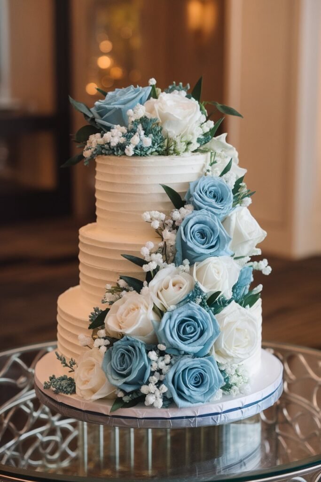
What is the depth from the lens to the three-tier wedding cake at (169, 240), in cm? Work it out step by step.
Edge pixels: (180, 82), (144, 414)
True size across the line of sight ~ 39.5 cm
Size in pixels = sqrt((180 - 144)**2 + (414 - 82)**2) = 334 px
Focal length ~ 1150 px
Distance from the camera = focal length * true size / size in pixels = 1150 * 39.5 / 334 = 136.0 cm
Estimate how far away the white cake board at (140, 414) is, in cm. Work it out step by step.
Edge pixels: (37, 390), (282, 388)
True size across the line of sight ~ 28.1 cm
Size in pixels = sqrt((282 - 37)**2 + (390 - 388)**2) = 245 px
Distance from the camera = focal length * true size / size in pixels = 1150 * 28.1 / 245 = 131.9 cm
